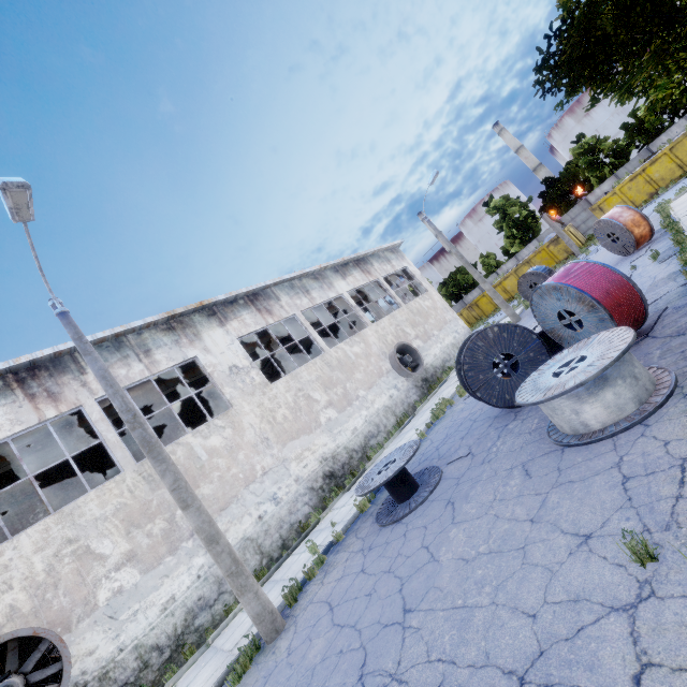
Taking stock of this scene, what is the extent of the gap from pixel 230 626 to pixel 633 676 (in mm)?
10132

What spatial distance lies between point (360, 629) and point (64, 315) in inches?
351

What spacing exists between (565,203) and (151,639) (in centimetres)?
5020

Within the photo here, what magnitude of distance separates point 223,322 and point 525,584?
1436cm

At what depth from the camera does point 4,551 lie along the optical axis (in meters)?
8.68

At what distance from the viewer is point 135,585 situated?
955 centimetres

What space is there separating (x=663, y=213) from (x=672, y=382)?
55.8ft

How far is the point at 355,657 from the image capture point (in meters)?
4.70

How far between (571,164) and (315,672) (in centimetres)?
5046

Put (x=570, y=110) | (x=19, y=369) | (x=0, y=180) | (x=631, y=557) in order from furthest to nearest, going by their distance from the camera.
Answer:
(x=570, y=110) > (x=19, y=369) > (x=0, y=180) > (x=631, y=557)

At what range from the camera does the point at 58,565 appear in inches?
355

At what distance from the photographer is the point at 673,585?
9.12ft

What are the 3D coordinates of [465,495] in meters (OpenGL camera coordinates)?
(2.32, -2.89, -6.54)

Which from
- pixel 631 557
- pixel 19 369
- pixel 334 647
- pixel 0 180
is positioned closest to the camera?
pixel 631 557

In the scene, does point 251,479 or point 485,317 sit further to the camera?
point 485,317

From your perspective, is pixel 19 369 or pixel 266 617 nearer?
pixel 266 617

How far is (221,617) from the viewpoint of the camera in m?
10.1

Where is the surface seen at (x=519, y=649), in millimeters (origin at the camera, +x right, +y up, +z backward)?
(1640, -2863, -3209)

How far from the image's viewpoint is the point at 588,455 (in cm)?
499

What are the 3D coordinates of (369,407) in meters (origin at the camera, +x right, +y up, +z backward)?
(1.32, -3.21, -17.28)

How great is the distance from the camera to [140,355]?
12906 mm

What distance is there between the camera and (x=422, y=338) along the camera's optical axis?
2270 centimetres

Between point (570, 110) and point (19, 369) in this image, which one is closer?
point (19, 369)
